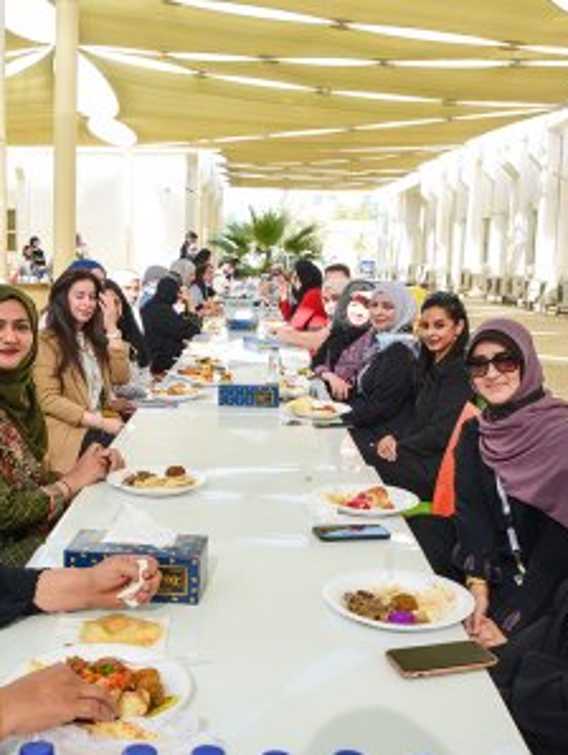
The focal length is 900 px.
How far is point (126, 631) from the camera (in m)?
1.688
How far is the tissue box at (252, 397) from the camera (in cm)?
419.7
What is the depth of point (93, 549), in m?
1.849
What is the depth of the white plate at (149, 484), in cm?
275.2
